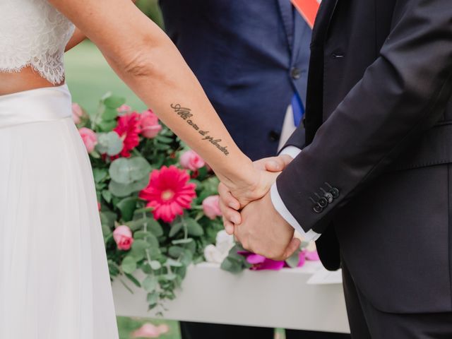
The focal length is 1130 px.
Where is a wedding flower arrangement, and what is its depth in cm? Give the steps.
Location: (157, 203)
Endpoints: (75, 104), (229, 271)
Size in the image = sqrt((229 - 75)**2 + (271 - 104)**2) = 227 px
Real size ~ 46.0 cm
Depth = focal length * real size / size in the image = 1130 * 46.0 / 227 = 229.0 cm
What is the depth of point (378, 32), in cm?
158.6
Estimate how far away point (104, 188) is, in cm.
232.7
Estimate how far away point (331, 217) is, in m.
1.630
